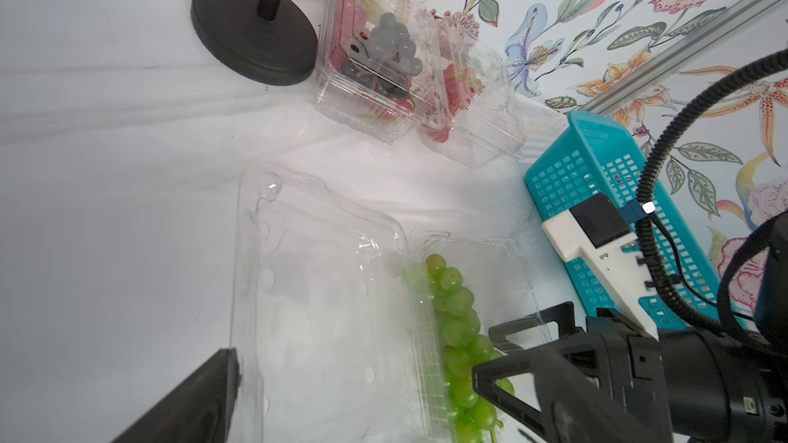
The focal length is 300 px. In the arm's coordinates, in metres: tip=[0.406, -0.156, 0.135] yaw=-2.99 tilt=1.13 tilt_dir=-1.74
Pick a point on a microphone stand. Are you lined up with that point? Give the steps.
Microphone stand: pixel (255, 40)
Going straight down, the gripper lands at: (275, 383)
Gap right in the image ≈ -0.070 m
Gap up in the image ≈ 0.240 m
Image right, in the arm's axes = (cos(yaw), sin(yaw)) = (cos(-2.99), sin(-2.99)) = (-0.989, -0.151)
Image up, in the arm's axes = (-sin(yaw), cos(yaw)) = (0.151, -0.989)
Move = gap right × image right + gap up × image up = -0.070 × (-0.989, -0.151) + 0.240 × (0.151, -0.989) = (0.105, -0.227) m
New position = tip + move = (0.406, -0.156) + (0.105, -0.227) = (0.511, -0.383) m
Length of the move = √(0.105² + (-0.227)²) = 0.250 m
Lined up (within 0.02 m)? 0.250 ≥ 0.02, so no
